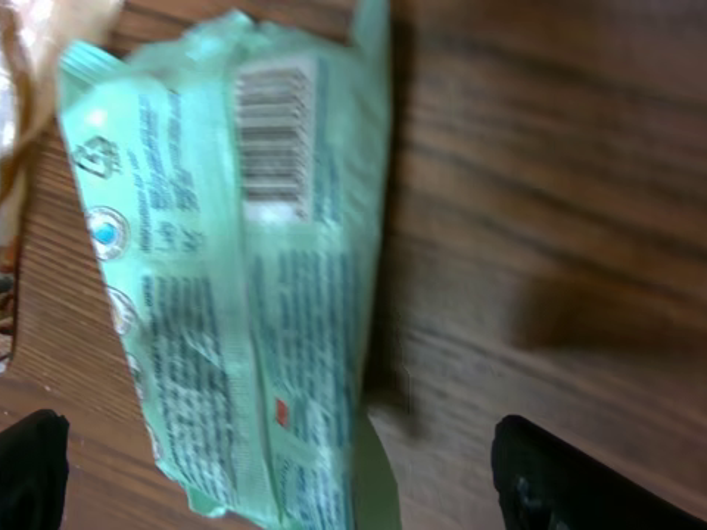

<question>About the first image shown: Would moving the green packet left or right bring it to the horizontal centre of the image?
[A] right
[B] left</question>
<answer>[A]</answer>
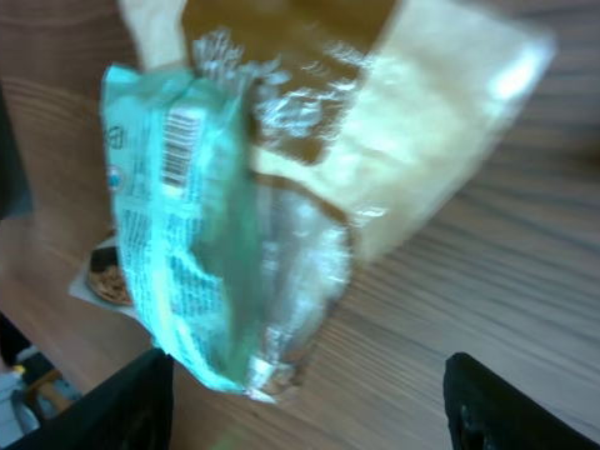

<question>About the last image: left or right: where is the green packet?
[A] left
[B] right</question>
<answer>[A]</answer>
